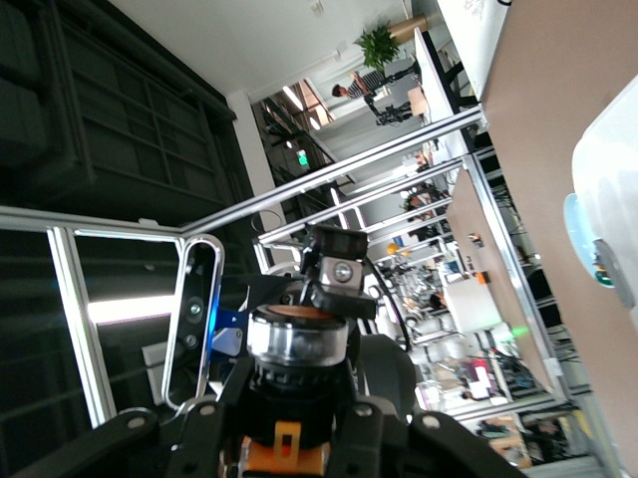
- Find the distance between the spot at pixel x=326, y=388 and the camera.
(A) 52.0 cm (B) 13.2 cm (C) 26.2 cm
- (B)
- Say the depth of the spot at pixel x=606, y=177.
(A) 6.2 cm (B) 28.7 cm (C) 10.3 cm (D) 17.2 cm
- (B)
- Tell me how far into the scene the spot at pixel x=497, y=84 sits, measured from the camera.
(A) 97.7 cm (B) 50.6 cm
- (A)
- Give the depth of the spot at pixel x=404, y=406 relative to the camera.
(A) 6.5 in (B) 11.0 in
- (B)
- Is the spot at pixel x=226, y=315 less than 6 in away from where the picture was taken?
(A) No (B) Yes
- (A)
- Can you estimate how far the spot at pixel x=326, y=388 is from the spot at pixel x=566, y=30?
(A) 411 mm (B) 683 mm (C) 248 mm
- (B)
